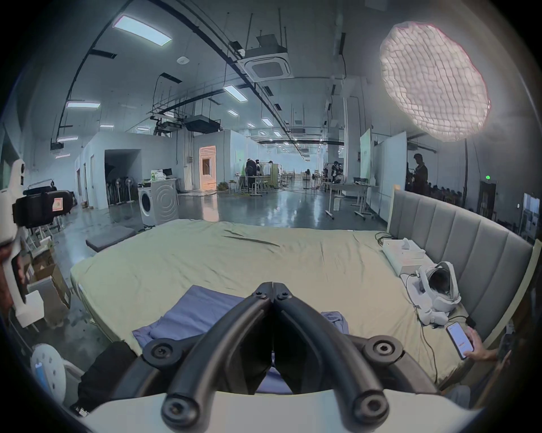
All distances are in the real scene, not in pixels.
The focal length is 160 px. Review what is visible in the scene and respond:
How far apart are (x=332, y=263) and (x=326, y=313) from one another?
32.5cm

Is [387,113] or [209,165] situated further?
[209,165]

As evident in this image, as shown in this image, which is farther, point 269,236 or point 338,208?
point 338,208

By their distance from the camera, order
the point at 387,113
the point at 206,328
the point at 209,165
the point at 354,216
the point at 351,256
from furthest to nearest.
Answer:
the point at 209,165 > the point at 387,113 > the point at 354,216 > the point at 351,256 > the point at 206,328

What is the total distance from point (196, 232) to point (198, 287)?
63.1 centimetres

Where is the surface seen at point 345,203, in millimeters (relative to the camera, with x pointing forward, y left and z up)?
(4617, -2311, 404)

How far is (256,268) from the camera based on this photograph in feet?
2.258

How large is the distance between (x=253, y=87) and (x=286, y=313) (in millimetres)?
5487

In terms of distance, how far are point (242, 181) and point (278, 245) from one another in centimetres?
610.1

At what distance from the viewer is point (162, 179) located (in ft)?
7.888

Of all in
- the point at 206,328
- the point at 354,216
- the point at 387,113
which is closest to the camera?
the point at 206,328

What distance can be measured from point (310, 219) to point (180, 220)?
8.033 feet

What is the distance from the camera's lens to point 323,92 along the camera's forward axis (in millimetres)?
5235

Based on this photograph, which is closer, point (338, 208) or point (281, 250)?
point (281, 250)

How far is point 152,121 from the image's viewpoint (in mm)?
4968

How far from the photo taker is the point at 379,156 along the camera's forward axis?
3.122 metres

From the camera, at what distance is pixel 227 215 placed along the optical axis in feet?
11.584

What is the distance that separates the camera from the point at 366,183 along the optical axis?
328.9 cm

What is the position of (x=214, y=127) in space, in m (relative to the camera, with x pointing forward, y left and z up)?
(6.340, 2.590, 4.082)

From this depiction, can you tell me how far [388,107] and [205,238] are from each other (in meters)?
7.570

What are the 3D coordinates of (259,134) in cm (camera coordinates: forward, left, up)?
(703.4, 56.4, 395.9)

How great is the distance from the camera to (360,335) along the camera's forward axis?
32.8 centimetres

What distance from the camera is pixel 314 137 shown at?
664.2cm
